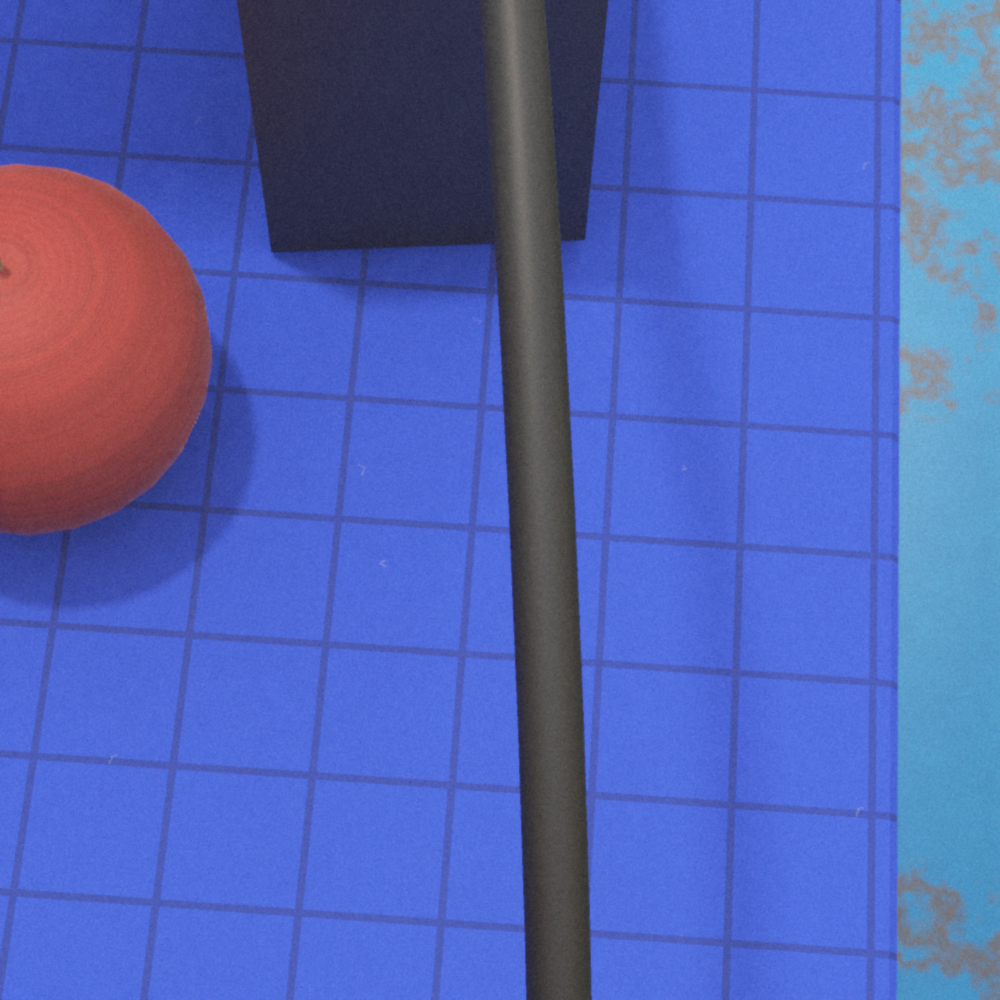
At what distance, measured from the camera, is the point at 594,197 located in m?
0.62

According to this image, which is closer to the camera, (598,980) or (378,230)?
(598,980)

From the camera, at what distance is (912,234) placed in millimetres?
1425

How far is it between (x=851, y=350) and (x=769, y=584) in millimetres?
64

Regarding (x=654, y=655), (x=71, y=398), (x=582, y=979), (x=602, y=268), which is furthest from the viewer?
(x=602, y=268)

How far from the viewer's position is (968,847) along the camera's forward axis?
1283mm

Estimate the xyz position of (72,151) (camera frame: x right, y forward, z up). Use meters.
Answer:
(-0.105, 0.618, 0.086)

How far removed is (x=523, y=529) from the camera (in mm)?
345

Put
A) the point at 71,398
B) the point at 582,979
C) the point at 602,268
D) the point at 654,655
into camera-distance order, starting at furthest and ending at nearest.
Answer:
the point at 602,268 → the point at 654,655 → the point at 71,398 → the point at 582,979

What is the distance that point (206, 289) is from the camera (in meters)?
0.60

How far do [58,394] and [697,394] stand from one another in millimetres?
158

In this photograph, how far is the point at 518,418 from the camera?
0.35 metres

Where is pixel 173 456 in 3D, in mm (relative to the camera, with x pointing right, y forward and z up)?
(-72, 553, 10)

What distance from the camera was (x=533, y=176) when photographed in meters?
0.35

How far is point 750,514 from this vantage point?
583 millimetres

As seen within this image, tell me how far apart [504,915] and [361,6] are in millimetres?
196

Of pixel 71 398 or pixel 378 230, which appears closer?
pixel 71 398

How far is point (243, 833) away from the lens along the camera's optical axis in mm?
550

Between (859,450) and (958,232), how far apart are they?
86.7 cm

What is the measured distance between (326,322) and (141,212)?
6.8cm

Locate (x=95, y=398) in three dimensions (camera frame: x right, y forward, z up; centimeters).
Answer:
(-8.4, 52.2, 2.1)

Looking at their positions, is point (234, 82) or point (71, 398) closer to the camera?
point (71, 398)

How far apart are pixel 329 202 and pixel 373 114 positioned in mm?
39
